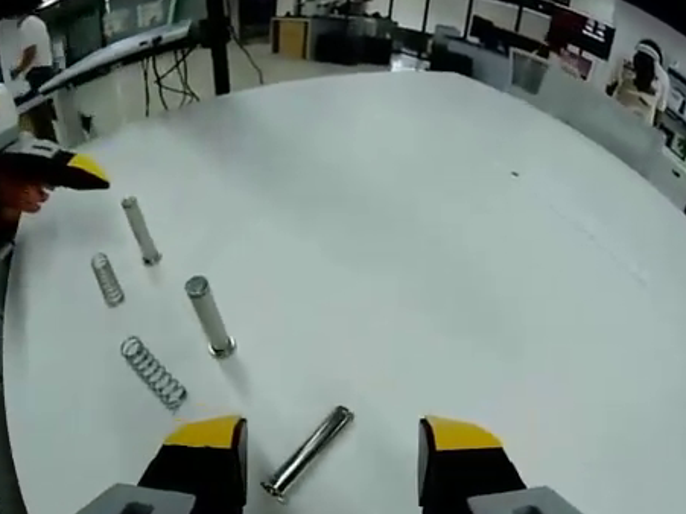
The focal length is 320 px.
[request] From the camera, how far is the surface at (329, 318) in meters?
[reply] 0.196 m
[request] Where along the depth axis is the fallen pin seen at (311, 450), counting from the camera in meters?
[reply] 0.131 m
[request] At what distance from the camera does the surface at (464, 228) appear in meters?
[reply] 0.278 m
